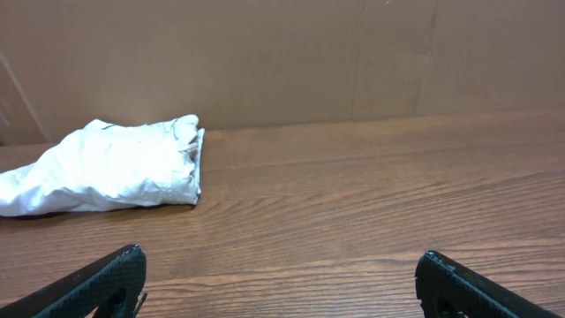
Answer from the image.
What's the camera's distance to the spot at (x=455, y=63)? Report lengths in millimetres. No need to be exact. Answer: 594 mm or so.
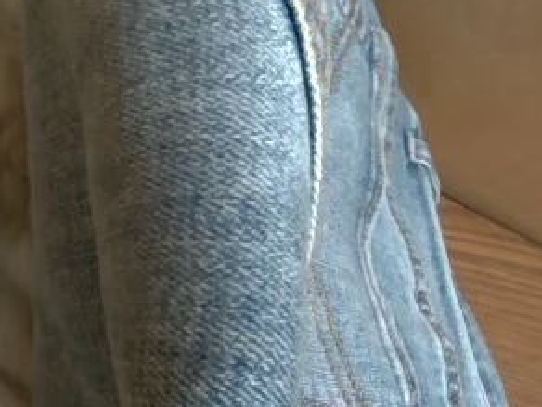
What's the camera's distance to the spot at (x=511, y=307)? Report lengths in millimetres. No need to be exact. Answer: 408 mm or so.
